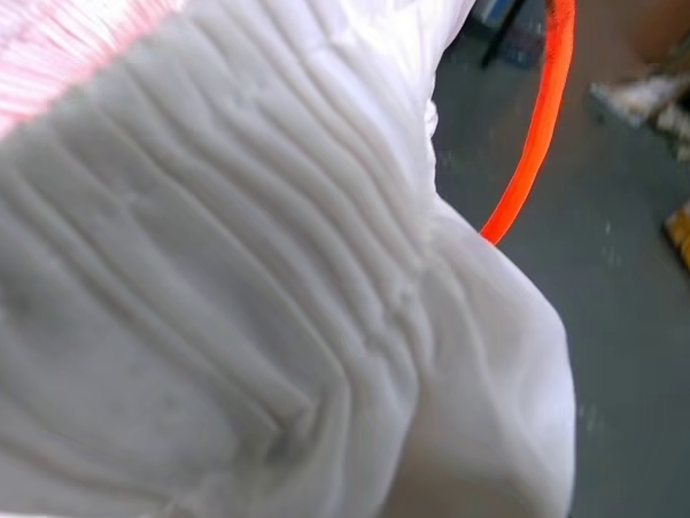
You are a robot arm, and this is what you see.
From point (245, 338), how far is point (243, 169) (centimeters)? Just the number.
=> 2.5
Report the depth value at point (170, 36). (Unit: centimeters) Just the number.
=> 6.2
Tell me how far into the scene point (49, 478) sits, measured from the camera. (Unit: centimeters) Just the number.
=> 6.4
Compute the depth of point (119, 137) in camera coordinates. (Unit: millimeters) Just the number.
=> 55
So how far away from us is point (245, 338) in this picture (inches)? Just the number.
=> 2.7
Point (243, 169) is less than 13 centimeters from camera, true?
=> Yes
